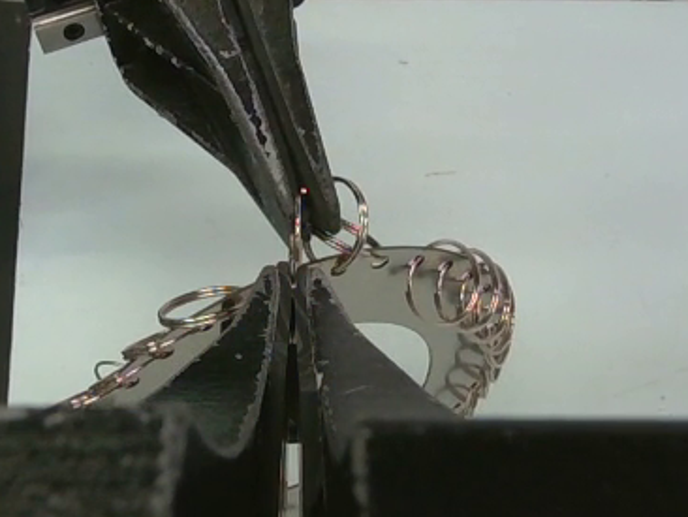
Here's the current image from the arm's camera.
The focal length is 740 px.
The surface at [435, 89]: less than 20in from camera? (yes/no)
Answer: no
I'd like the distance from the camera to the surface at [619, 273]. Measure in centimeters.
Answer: 56.1cm
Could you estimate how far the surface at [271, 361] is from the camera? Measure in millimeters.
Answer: 97mm
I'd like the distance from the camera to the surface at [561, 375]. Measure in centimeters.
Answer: 49.6cm
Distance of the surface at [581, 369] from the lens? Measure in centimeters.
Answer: 50.1cm
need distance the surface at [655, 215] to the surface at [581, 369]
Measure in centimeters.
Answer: 17.7cm
